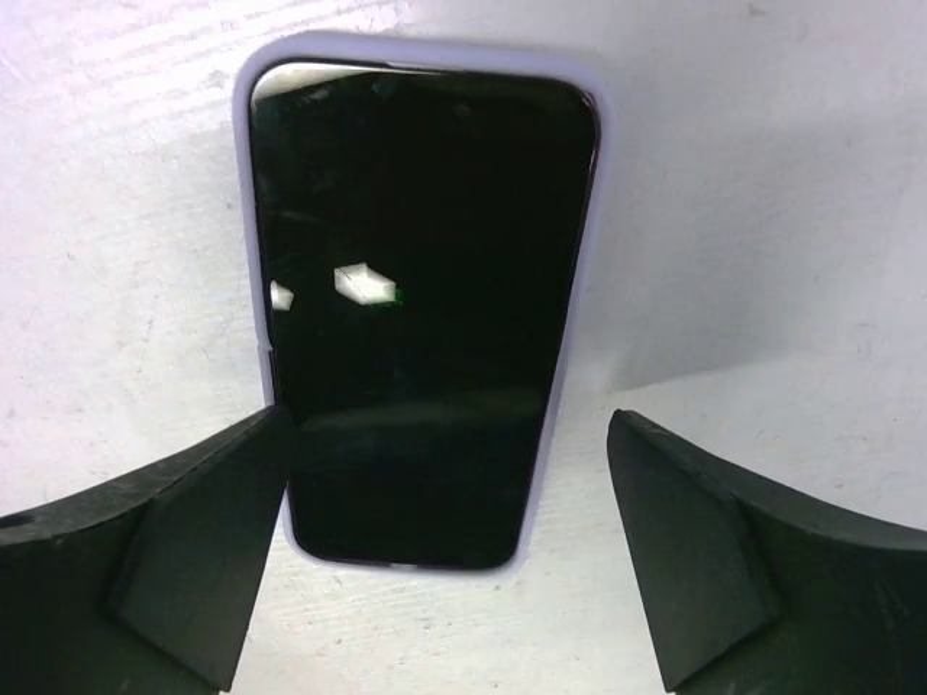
What's the phone seen at (x=423, y=177)'s width?
A. 0.7 inches
B. 1.5 inches
C. 6.0 inches
D. 3.0 inches
D
So how far away from us is the phone seen at (x=423, y=177) in this picture?
A. 2.2 inches
B. 10.4 inches
C. 4.8 inches
C
